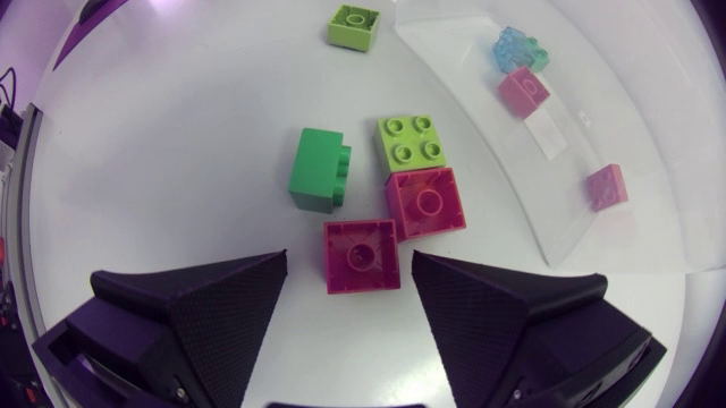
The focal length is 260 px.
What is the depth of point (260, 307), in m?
0.083
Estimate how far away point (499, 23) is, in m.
0.207
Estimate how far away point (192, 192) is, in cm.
13.5
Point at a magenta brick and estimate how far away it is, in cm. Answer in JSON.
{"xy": [523, 91], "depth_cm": 14.4}
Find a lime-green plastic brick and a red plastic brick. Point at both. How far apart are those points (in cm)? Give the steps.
Lime-green plastic brick: at (410, 149), depth ≈ 12.5 cm
Red plastic brick: at (361, 255), depth ≈ 11.3 cm
Difference in the image plane ≈ 5.5 cm
Depth difference = 12.5 - 11.3 = 1.2 cm
Total distance = √(difference in the image plane² + depth difference²) = √(5.5² + 1.2²) = 5.6 cm
